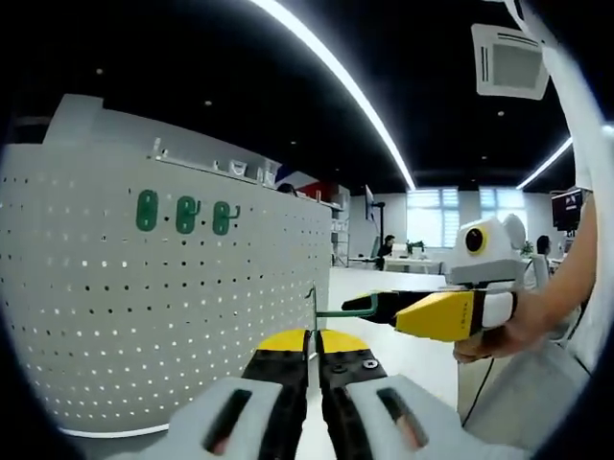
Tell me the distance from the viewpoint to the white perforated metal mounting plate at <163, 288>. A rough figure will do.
18 cm.
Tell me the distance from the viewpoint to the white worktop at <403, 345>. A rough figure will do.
47 cm.
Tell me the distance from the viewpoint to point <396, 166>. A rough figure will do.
405 cm.
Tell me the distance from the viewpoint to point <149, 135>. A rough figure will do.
180 cm.
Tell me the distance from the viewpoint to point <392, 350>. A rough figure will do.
45 cm.
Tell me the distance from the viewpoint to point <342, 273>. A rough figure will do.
179 cm.
